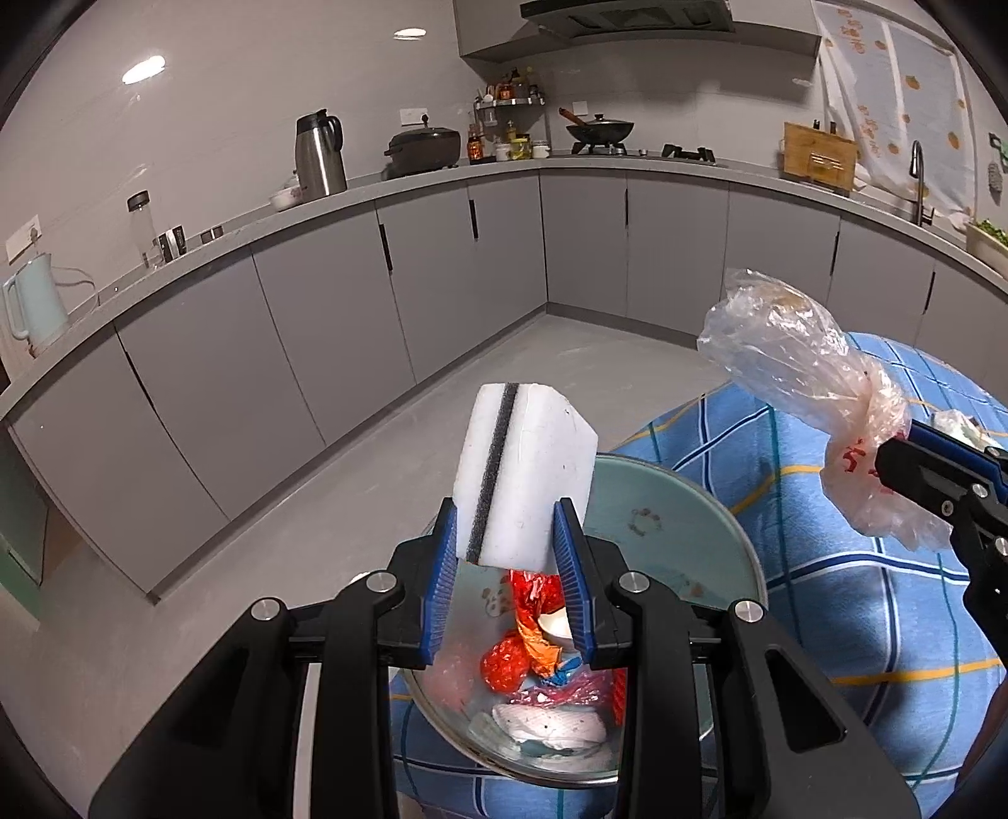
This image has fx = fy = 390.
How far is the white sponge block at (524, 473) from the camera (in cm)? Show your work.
True size ≈ 5.5 cm
Opposite edges: (508, 569), (539, 384)
Size in the image = √((539 - 508)² + (569 - 384)²) = 188 px
Depth = focal length × true size / size in the image = 390 × 5.5 / 188 = 11.4 cm
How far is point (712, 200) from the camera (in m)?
1.098
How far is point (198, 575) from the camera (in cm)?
81.7
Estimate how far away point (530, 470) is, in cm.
11.1
